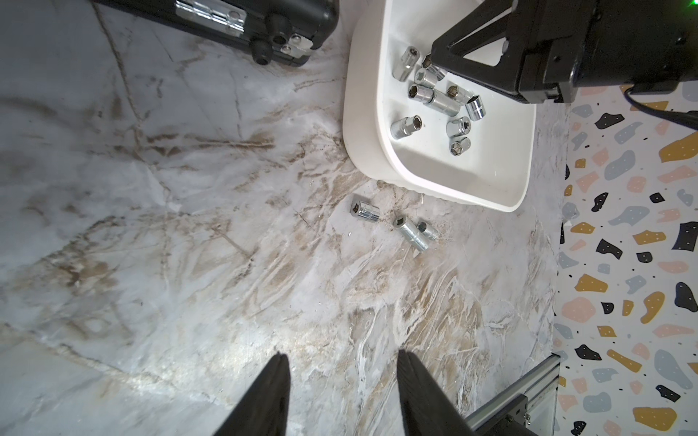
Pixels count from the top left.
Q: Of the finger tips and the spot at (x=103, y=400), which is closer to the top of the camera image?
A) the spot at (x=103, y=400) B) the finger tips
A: B
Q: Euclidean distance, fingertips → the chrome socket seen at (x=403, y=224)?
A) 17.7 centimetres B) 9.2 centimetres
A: A
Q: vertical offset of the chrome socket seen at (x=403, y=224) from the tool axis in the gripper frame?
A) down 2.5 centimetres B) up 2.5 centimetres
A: A
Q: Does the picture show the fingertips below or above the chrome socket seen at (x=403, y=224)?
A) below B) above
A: A
